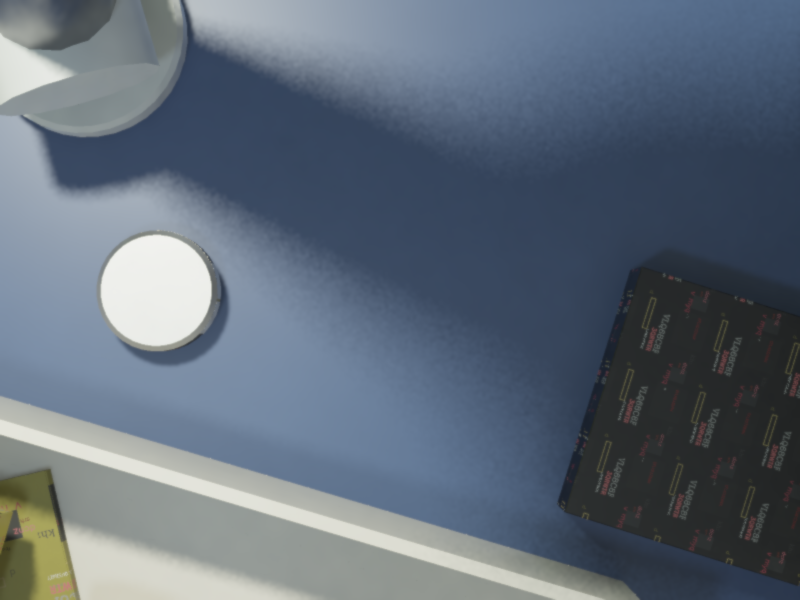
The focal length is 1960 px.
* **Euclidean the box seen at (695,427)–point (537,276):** 16 cm
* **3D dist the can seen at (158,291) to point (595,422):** 32 cm
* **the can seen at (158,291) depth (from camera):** 137 cm
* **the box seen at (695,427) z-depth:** 134 cm
